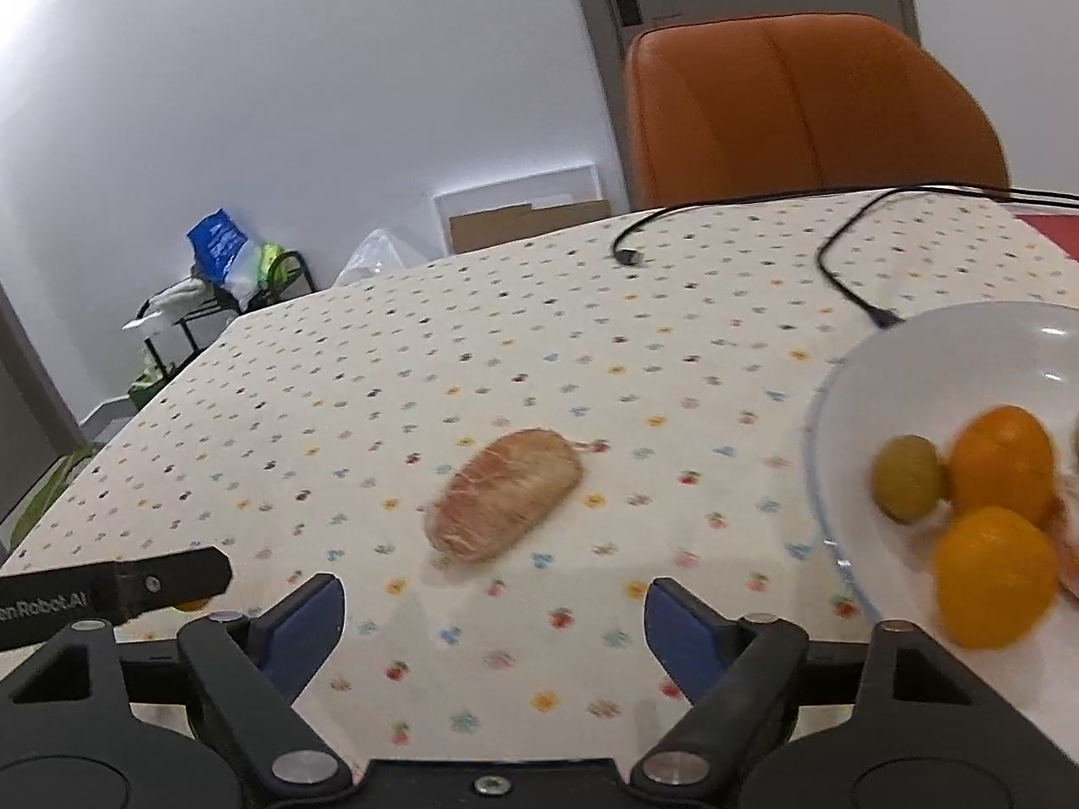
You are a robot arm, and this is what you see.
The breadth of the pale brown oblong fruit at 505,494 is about 1.4 in.
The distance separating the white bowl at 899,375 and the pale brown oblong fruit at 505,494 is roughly 6.1 in.
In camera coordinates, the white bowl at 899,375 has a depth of 7.8 in.
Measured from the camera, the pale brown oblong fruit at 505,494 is 9.3 in away.
